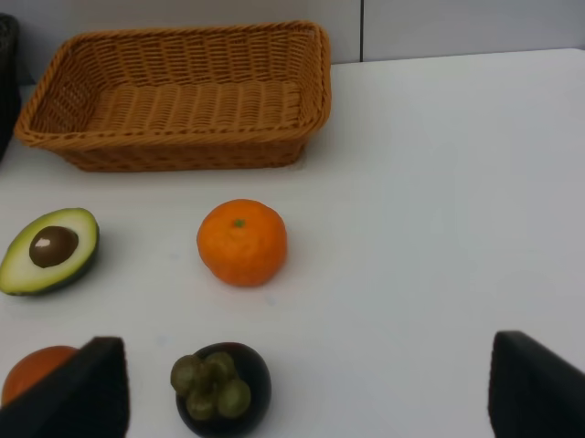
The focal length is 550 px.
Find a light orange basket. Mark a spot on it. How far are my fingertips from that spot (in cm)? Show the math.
Where the fingertips would meet: pixel (312, 363), depth ≈ 12.0 cm
Light orange basket: pixel (175, 101), depth ≈ 65.6 cm
Forward = object depth - fingertip depth = 65.6 - 12.0 = 53.6 cm
Right of the fingertips ≈ -14.2 cm
Down from the fingertips ≈ -17.4 cm
Total distance = sqrt(forward^2 + right^2 + down^2) = sqrt(53.6^2 + (-14.2)^2 + (-17.4)^2) = 58.1 cm
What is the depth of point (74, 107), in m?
0.623
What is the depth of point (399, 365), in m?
0.400
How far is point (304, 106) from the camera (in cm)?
59.8
